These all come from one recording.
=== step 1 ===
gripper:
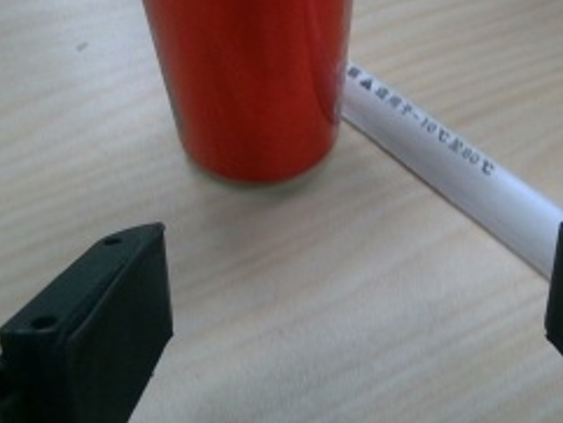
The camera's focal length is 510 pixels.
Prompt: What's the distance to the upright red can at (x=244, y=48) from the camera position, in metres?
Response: 0.127 m

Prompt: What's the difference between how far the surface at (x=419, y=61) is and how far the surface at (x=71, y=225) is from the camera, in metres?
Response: 0.042 m

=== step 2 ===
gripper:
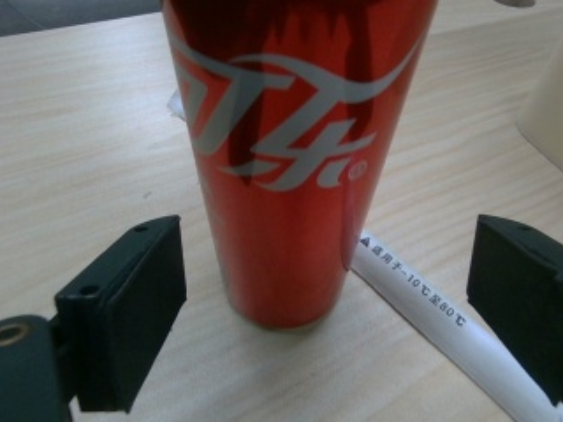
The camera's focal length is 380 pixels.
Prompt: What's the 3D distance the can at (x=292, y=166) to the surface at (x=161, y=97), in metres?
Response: 0.208 m

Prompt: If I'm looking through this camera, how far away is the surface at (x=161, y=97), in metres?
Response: 0.263 m

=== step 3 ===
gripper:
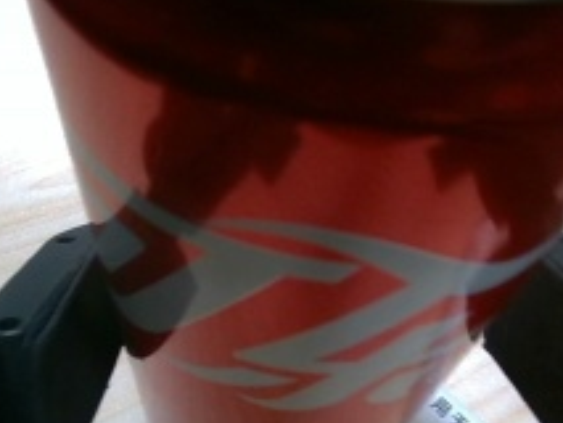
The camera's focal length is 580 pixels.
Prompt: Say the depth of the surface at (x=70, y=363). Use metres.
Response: 0.074 m

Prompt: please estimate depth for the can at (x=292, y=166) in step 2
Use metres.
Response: 0.086 m

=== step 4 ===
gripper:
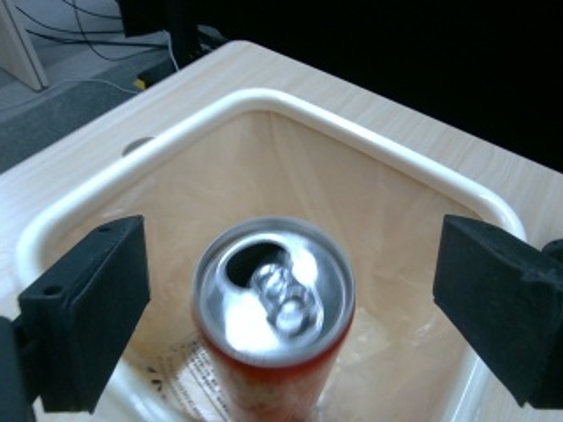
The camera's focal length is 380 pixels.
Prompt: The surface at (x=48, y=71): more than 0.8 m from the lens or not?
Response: yes

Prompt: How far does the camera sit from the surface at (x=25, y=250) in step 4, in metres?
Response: 0.130 m

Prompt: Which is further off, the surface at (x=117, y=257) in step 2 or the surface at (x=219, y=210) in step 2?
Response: the surface at (x=219, y=210) in step 2

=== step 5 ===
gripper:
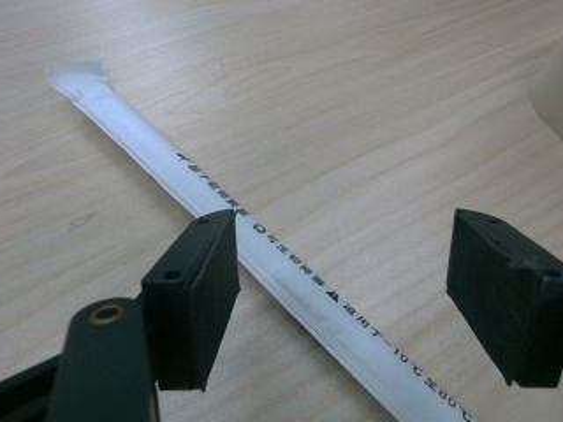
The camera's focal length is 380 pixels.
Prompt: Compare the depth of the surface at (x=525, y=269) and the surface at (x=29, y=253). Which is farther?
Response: the surface at (x=29, y=253)

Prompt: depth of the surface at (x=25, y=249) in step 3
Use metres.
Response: 0.186 m

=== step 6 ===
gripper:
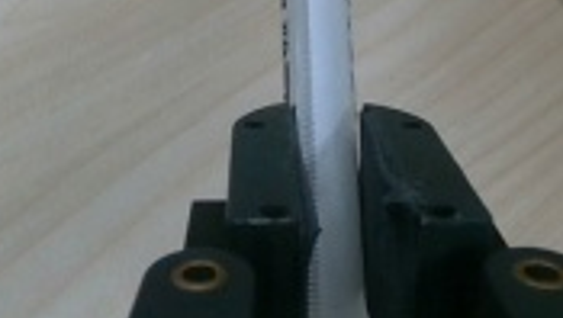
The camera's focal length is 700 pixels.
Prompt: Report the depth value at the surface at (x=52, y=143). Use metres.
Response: 0.203 m

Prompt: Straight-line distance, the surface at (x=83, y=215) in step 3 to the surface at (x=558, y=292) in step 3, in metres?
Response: 0.158 m

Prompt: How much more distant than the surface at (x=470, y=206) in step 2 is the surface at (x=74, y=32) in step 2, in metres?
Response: 0.102 m

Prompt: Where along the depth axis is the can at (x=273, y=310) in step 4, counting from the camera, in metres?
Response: 0.126 m

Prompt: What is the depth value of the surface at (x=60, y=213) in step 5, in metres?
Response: 0.161 m

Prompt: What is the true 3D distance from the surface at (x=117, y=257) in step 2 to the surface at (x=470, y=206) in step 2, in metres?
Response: 0.193 m

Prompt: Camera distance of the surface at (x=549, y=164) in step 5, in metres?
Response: 0.159 m

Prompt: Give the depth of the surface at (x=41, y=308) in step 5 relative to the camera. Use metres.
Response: 0.142 m

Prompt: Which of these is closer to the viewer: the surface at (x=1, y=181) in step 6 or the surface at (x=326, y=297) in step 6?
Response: the surface at (x=326, y=297) in step 6

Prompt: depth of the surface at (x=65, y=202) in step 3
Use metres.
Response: 0.199 m

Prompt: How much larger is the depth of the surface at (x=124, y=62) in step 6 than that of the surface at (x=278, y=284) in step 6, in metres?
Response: 0.136 m

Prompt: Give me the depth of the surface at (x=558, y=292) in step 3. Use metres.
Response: 0.081 m

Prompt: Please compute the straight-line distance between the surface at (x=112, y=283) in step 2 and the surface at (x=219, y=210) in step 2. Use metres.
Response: 0.042 m

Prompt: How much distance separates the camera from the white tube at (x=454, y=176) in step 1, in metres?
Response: 0.164 m

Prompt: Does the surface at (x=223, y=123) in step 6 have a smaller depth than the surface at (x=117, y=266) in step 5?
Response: no

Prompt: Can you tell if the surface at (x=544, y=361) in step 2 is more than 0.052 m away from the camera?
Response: yes

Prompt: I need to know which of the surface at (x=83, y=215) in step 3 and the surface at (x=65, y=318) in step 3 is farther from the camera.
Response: the surface at (x=83, y=215) in step 3

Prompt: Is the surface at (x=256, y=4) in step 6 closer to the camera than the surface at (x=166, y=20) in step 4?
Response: yes

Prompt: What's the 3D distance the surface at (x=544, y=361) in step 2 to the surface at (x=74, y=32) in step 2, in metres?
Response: 0.368 m

